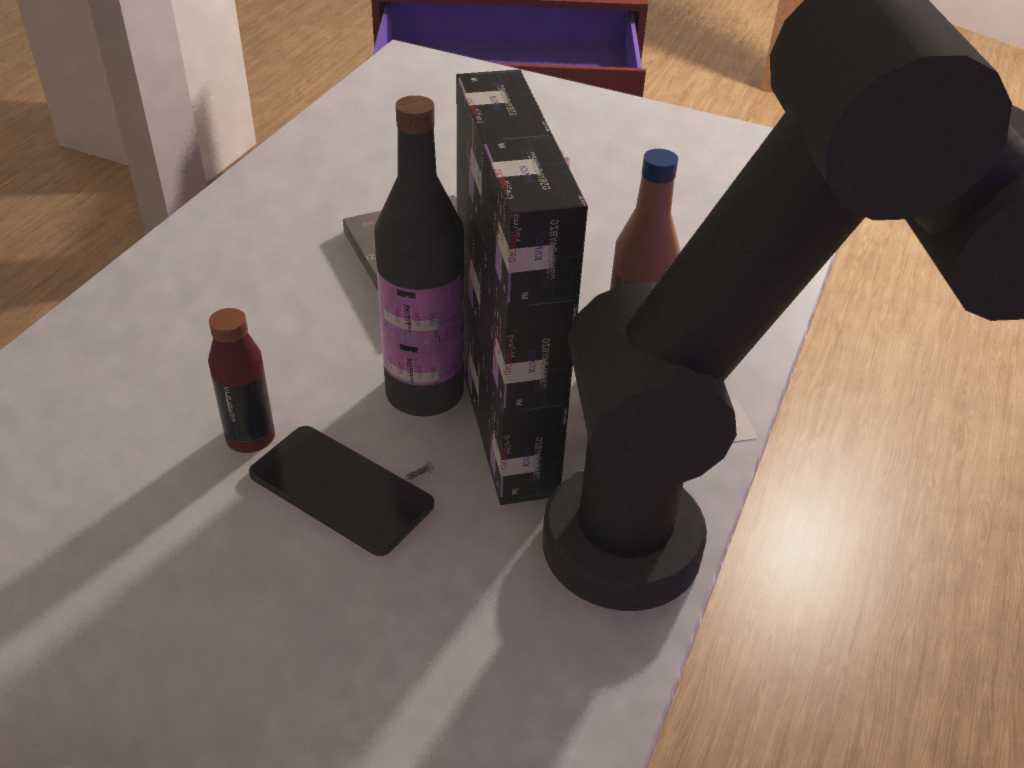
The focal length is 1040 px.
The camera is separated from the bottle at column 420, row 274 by 865 mm.
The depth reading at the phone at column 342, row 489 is 896 mm.
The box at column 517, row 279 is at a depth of 735 mm.
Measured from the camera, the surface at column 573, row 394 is 1006 mm away.
